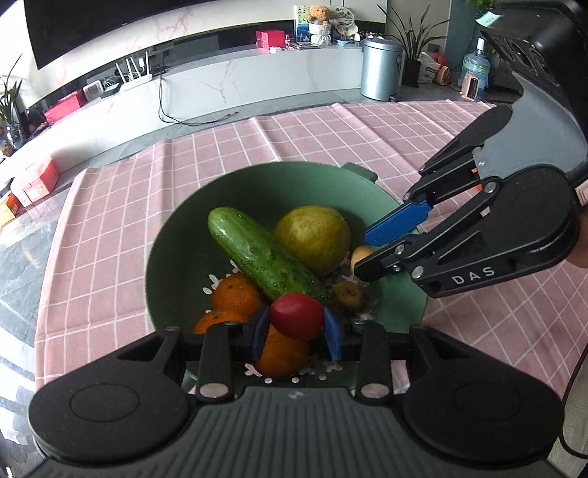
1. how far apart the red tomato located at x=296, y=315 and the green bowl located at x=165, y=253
115 mm.
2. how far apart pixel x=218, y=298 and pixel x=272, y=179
117 mm.
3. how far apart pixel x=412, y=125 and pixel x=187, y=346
534 mm.
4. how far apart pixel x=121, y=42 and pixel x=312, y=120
1530 mm.
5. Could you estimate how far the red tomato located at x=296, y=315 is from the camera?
143 mm.
